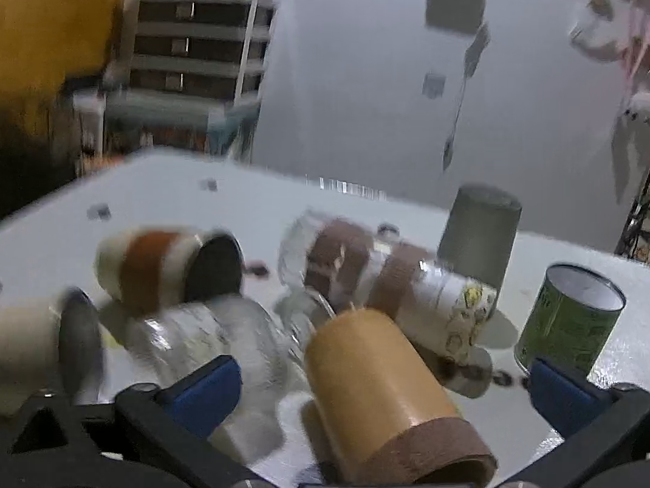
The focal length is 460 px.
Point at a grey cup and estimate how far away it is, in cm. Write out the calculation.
Position in the image: (478, 237)
Endpoints: (446, 222), (513, 244)
Span in the image = sqrt((513 - 446)**2 + (244 - 222)**2) = 71 px
True span ~ 6.5 cm
Depth = focal length * true span / span in the image = 460 * 6.5 / 71 = 42.1 cm
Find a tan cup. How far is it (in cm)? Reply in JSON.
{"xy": [387, 395], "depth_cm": 22.1}
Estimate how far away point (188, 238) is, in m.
0.29
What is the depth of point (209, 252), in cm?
30.6
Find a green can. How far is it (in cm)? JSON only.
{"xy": [570, 322], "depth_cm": 33.2}
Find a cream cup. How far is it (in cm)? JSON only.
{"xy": [5, 358], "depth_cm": 17.6}
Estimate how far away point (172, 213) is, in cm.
49.5
